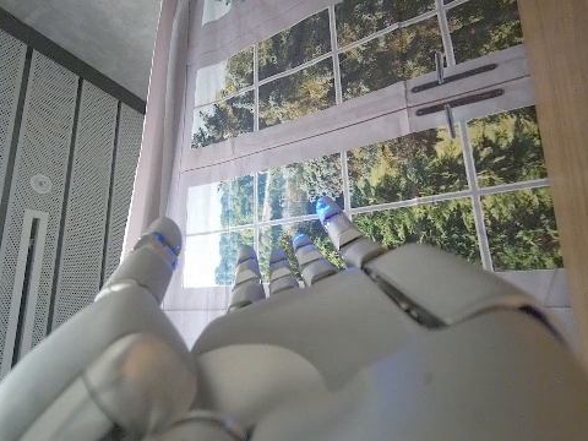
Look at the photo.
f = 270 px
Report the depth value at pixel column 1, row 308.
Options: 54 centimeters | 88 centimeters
88 centimeters
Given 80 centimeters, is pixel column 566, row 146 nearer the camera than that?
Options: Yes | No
Yes
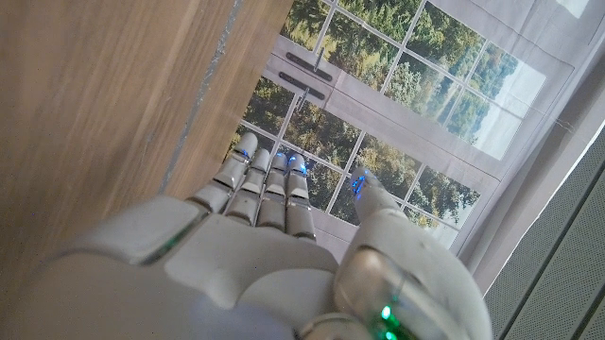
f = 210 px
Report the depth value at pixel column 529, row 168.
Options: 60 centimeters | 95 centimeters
60 centimeters
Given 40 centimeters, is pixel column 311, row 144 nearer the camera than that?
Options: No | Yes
No
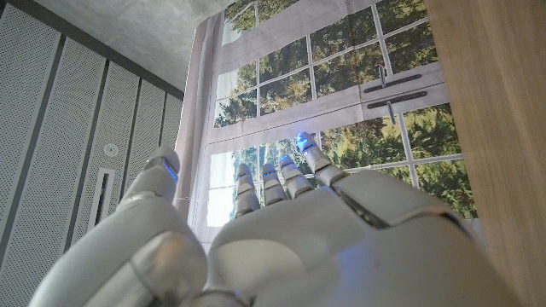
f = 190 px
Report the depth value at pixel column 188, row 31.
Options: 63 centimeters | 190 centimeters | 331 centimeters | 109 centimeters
109 centimeters
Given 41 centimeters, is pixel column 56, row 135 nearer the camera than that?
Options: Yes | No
No
